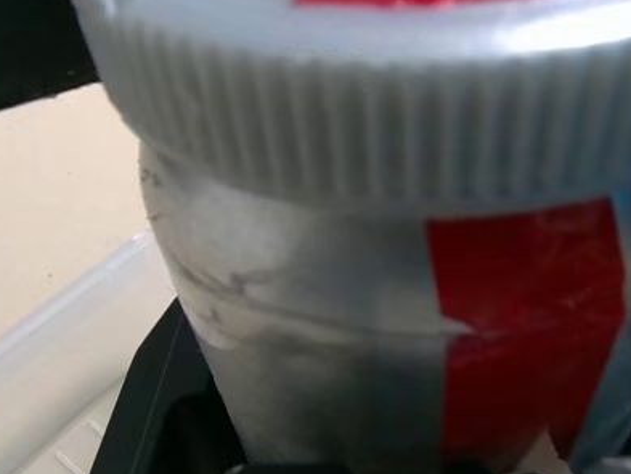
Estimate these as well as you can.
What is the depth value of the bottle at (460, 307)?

53mm.

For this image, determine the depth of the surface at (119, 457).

76mm.

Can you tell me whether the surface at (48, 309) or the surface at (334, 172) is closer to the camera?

The surface at (334, 172).

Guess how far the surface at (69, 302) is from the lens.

250mm.

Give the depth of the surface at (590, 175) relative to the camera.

45mm.

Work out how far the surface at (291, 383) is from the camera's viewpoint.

63mm.

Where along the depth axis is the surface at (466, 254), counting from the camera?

50mm.

